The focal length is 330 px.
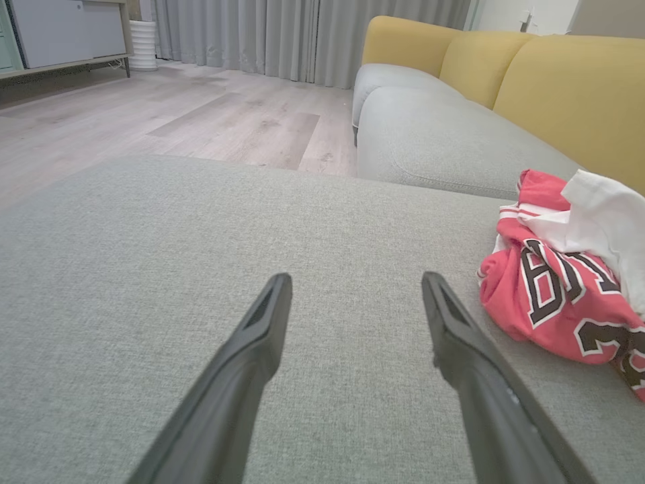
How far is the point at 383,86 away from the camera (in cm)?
154.4

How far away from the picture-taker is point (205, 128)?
70.90 inches

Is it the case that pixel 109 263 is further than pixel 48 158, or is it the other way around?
pixel 48 158

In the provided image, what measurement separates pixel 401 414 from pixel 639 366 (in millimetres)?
149

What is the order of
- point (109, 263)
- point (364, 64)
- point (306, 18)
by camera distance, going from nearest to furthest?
point (109, 263) < point (364, 64) < point (306, 18)

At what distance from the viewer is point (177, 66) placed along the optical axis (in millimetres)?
3372

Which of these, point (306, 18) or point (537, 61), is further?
point (306, 18)

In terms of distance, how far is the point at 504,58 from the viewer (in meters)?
1.471

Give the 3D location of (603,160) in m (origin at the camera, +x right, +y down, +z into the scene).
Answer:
(0.741, -0.217, 0.791)

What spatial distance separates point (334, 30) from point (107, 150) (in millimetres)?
2719

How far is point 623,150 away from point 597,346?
841mm

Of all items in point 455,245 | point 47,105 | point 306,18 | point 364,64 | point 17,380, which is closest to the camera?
point 17,380

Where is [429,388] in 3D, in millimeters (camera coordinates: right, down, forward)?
(65, 89, 189)

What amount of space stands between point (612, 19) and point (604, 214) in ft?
5.462

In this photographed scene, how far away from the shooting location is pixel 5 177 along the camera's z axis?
114.5 cm

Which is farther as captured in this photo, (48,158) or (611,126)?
(48,158)

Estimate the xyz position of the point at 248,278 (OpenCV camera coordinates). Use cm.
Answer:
(-5.6, 2.8, 25.3)

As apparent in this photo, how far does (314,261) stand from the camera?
0.275 metres

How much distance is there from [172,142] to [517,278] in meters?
1.649

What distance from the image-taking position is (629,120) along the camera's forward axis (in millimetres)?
726

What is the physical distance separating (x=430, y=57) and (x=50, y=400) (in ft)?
9.614

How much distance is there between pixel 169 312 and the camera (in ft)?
0.732

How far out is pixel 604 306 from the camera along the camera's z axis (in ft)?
0.562
